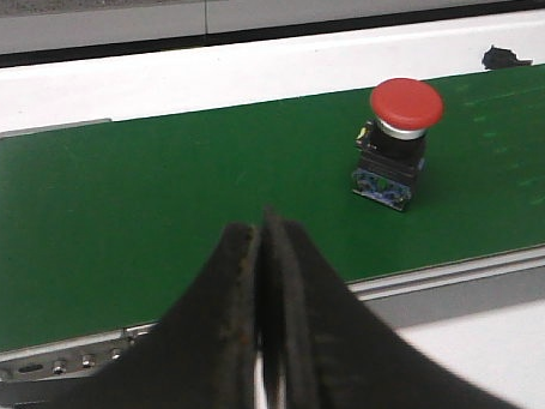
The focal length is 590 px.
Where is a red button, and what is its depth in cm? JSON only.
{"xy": [405, 103], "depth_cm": 31.9}
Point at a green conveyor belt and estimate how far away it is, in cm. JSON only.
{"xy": [107, 215], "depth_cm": 34.7}
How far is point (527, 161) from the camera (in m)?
0.381
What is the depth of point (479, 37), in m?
0.588
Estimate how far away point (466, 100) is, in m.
0.420
